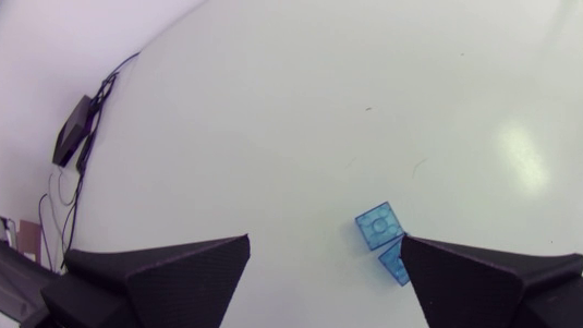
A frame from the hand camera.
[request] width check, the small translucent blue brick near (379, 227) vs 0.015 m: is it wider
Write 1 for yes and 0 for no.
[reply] 1
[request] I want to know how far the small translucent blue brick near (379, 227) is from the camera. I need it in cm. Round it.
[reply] That's 19 cm.
